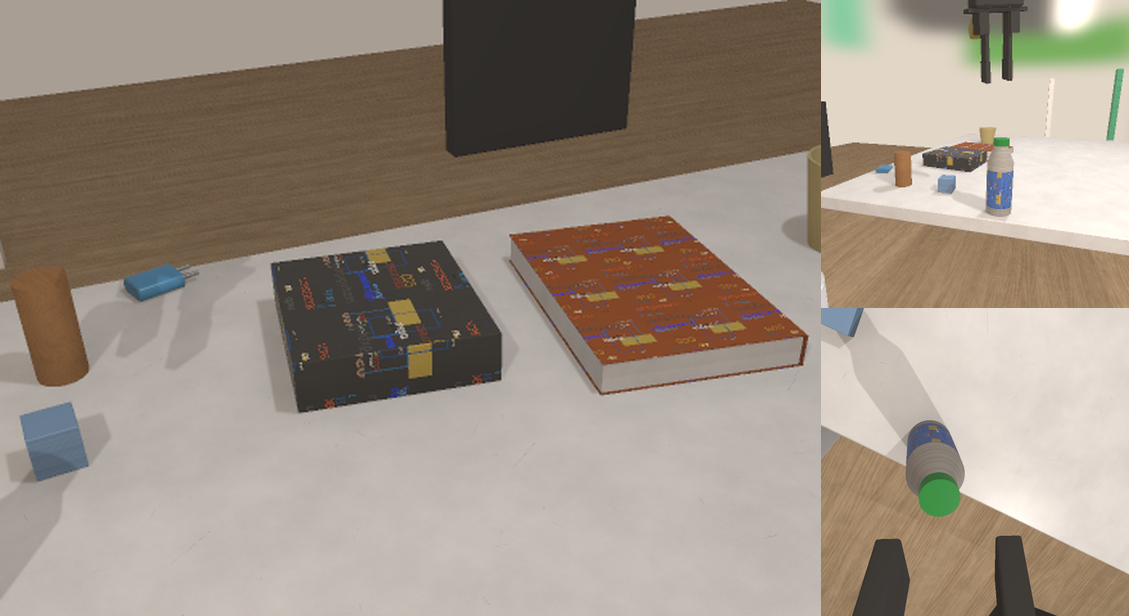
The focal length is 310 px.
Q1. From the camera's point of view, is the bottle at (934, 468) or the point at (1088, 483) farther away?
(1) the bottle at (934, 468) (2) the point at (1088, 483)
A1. 2

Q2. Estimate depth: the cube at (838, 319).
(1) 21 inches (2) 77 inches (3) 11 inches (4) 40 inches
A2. 3

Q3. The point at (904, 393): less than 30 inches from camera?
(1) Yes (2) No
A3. 1

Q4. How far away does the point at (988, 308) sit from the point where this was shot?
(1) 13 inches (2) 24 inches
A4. 1

